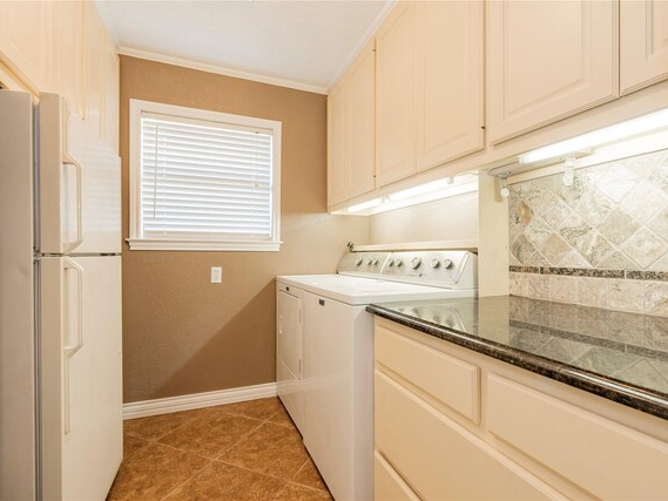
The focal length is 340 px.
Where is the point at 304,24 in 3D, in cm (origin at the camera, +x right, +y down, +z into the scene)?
(-17, -133, 200)

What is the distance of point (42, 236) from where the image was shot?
3.48 ft

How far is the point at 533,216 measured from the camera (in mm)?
1457

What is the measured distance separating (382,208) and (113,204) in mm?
1741

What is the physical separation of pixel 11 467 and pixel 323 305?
1.14m

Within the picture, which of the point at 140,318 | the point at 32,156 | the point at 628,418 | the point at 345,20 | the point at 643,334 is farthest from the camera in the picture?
the point at 140,318

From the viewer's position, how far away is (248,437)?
6.79ft

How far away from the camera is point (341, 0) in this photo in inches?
71.3

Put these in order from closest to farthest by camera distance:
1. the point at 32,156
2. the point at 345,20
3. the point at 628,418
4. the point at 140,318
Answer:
1. the point at 628,418
2. the point at 32,156
3. the point at 345,20
4. the point at 140,318

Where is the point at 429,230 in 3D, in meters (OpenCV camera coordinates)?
(0.61, -0.13, 2.17)

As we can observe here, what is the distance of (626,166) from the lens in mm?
1128

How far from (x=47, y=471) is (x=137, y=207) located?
1664mm

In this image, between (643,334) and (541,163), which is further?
(541,163)

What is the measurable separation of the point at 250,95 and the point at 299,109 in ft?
1.27

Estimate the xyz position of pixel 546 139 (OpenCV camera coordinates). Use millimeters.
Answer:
(654, -343, 1027)

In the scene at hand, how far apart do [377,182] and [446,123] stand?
63 cm

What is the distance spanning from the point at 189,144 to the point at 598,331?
2.56 m

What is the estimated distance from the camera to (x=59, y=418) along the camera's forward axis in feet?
3.55

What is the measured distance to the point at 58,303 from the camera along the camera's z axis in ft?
3.52

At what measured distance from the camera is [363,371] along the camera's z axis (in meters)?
1.34

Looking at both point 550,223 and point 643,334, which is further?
point 550,223

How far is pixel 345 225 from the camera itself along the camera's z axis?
9.44ft

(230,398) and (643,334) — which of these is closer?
(643,334)
